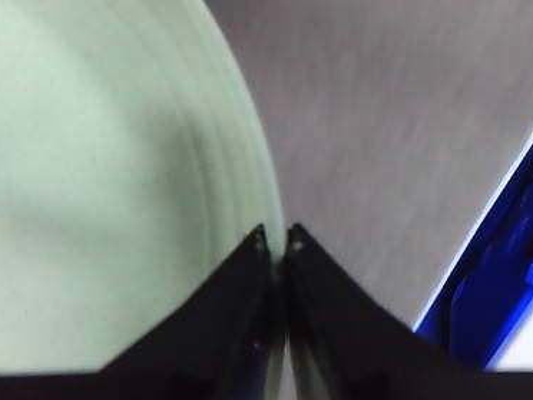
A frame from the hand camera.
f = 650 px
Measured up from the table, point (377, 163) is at 0.0 cm.
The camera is 39.3 cm above the table.
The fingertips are 26.2 cm off the table.
